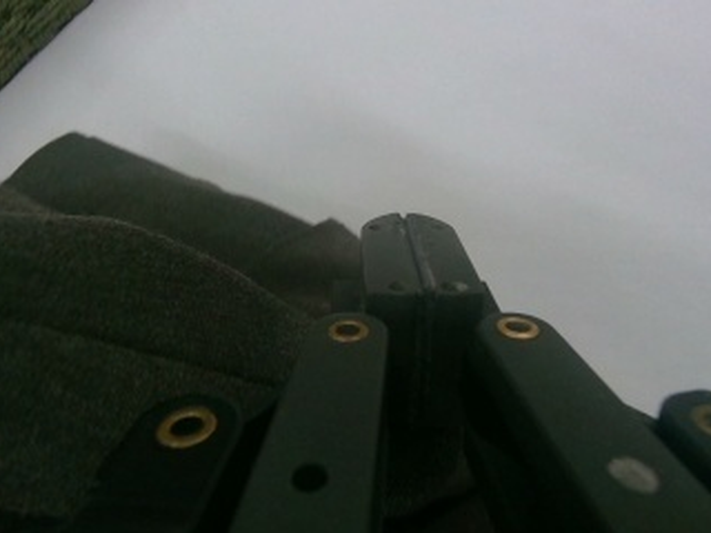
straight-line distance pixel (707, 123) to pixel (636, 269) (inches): 2.3
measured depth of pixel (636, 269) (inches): 6.0
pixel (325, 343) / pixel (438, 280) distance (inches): 1.1
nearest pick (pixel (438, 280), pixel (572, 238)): pixel (438, 280)
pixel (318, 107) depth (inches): 8.6
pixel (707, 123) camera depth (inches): 6.3
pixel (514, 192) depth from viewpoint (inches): 6.8
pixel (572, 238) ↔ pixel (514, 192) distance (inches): 1.0
